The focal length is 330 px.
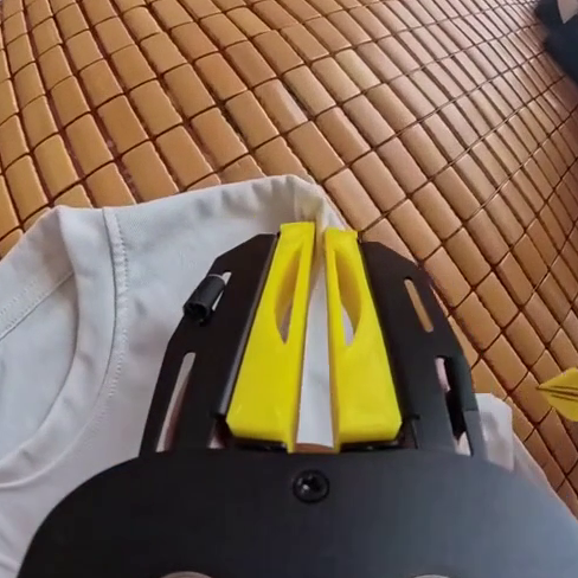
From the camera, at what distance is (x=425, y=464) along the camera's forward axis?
0.174ft

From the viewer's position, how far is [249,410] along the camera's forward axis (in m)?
0.070

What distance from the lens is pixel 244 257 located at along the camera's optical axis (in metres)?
0.104

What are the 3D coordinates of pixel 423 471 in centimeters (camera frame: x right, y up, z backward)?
(2.2, -3.3, -5.2)

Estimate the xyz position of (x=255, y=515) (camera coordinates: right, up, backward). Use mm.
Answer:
(-6, -38, -50)

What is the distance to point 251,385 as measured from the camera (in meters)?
0.074

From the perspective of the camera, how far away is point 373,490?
2.02 inches

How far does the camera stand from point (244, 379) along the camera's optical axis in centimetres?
7.5

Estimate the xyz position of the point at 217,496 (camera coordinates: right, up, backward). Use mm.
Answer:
(-13, -36, -52)

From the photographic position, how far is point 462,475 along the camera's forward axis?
5.1 cm

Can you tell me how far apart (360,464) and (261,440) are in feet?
0.071

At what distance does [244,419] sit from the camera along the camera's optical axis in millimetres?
69

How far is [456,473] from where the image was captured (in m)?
0.051
